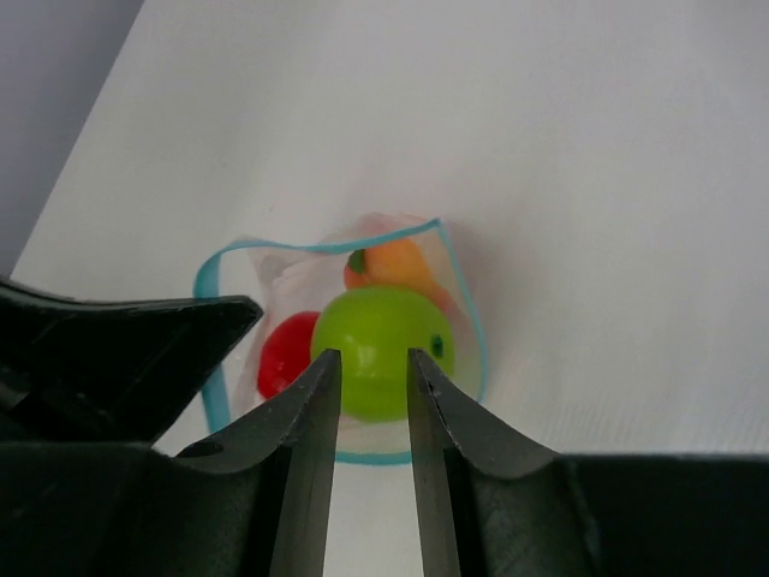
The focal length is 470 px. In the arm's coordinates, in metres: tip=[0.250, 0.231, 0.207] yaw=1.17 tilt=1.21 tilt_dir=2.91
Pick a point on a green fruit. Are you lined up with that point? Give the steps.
Green fruit: at (373, 323)
Spot straight below the gripper: (489, 402)
Gap right in the image ≈ -0.037 m
Gap up in the image ≈ 0.032 m
Image right, in the arm's axes = (cos(yaw), sin(yaw)) = (cos(1.17), sin(1.17)) = (0.390, 0.921)
Image up, in the arm's axes = (-sin(yaw), cos(yaw)) = (-0.921, 0.390)
Move = gap right × image right + gap up × image up = -0.037 × (0.390, 0.921) + 0.032 × (-0.921, 0.390) = (-0.044, -0.022) m
Goal = tip + move = (0.250, 0.231) + (-0.044, -0.022) = (0.206, 0.209) m
Length of the move = √((-0.044)² + (-0.022)²) = 0.049 m
Lined up (within 0.02 m)? 0.049 ≥ 0.02, so no
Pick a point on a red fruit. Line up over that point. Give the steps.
Red fruit: at (284, 361)
Spot straight below the gripper: (489, 402)
Gap right in the image ≈ -0.130 m
Gap up in the image ≈ 0.027 m
Image right, in the arm's axes = (cos(yaw), sin(yaw)) = (cos(1.17), sin(1.17)) = (0.390, 0.921)
Image up, in the arm's axes = (-sin(yaw), cos(yaw)) = (-0.921, 0.390)
Move = gap right × image right + gap up × image up = -0.130 × (0.390, 0.921) + 0.027 × (-0.921, 0.390) = (-0.076, -0.109) m
Goal = tip + move = (0.250, 0.231) + (-0.076, -0.109) = (0.174, 0.122) m
Length of the move = √((-0.076)² + (-0.109)²) = 0.133 m
Already lined up (within 0.02 m)? 0.133 ≥ 0.02, so no
